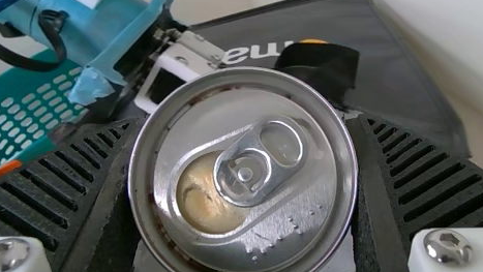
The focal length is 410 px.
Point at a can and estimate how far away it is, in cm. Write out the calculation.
Location: (242, 169)
Opposite edges: (141, 131), (344, 233)
Span in the image = √((344 - 141)² + (233 - 131)²) = 227 px
True span ≈ 5.4 cm
Depth = focal length · true span / span in the image = 410 · 5.4 / 227 = 9.8 cm
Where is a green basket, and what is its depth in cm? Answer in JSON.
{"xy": [1, 124], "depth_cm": 75.9}
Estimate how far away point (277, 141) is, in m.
0.098
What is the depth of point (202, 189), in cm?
9.6
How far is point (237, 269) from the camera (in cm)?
9.3
